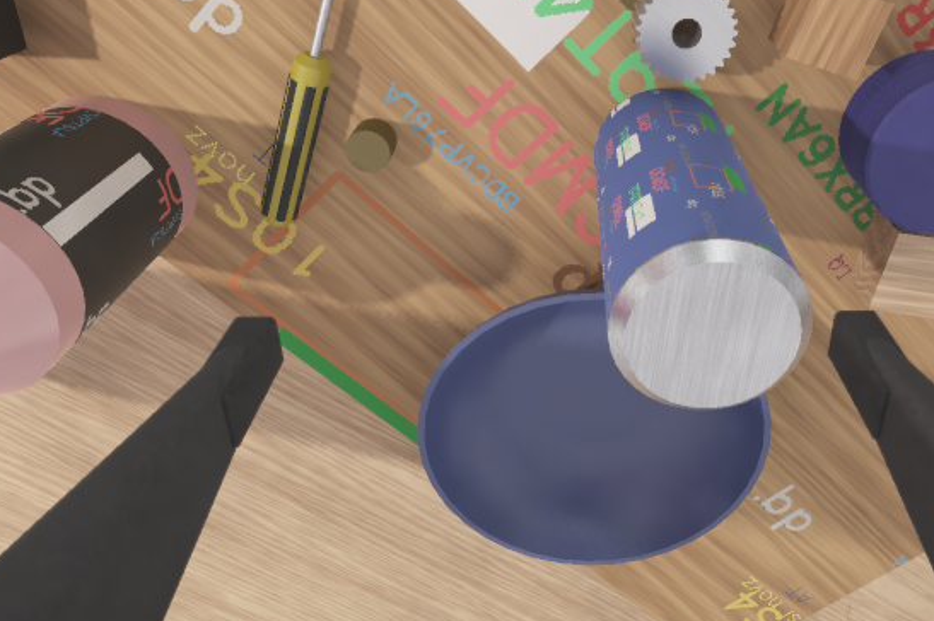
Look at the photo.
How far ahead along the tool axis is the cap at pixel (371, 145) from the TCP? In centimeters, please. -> 18.0 cm
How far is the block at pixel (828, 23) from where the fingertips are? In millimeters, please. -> 189 mm
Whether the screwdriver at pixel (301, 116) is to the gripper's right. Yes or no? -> no
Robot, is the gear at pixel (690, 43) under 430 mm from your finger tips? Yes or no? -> yes
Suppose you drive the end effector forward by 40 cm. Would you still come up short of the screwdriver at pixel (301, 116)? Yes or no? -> no
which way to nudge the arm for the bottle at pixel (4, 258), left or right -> left
